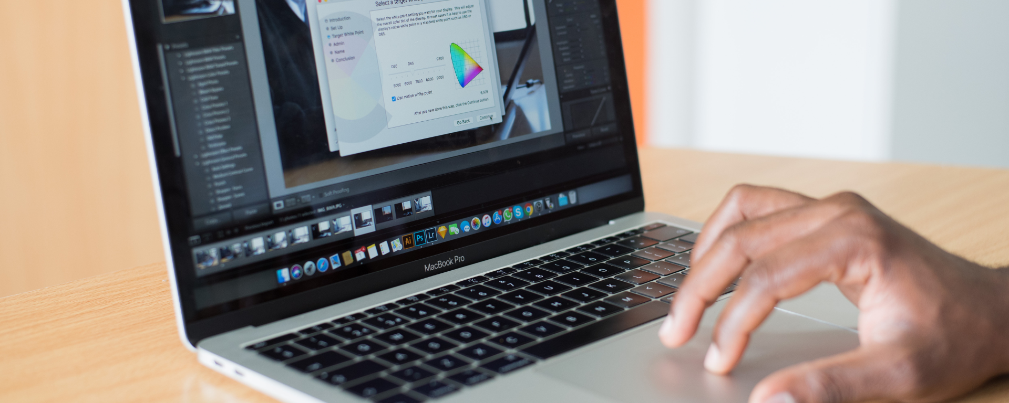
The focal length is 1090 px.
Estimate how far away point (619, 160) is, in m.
0.753
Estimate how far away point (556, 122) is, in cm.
71.0
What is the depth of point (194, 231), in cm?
55.4
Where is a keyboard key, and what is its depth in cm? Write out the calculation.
Position in the image: (598, 329)
Edge pixels: (523, 352), (668, 305)
Apparent size = √((668 - 523)² + (352 - 305)²) = 152 px
True size ≈ 7.8 cm
Distance from the camera = focal length · true size / apparent size = 1090 · 7.8 / 152 = 55.9 cm
